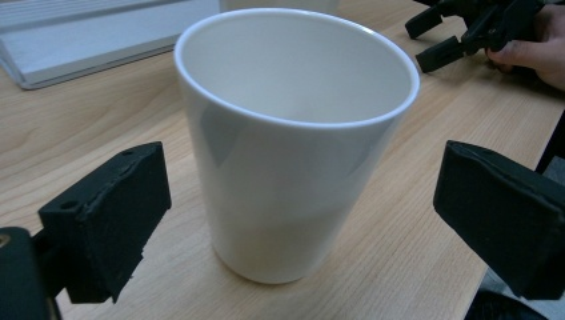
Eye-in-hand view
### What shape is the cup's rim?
Round

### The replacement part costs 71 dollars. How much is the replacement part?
71 dollars

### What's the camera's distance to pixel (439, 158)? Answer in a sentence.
The camera sees pixel (439, 158) at a depth of 0.221 m.

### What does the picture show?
A white cup stands on a wooden surface between two dark gripper jaws, with a pale tray-like object and a hand holding a black device in the background.

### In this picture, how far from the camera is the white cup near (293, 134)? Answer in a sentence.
The distance from the camera to the white cup near (293, 134) is 0.069 m.

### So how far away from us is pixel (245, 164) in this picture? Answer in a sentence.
The camera is separated from pixel (245, 164) by 0.081 m.

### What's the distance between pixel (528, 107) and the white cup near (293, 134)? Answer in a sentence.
As the crow flies, pixel (528, 107) to the white cup near (293, 134) is 0.333 m.

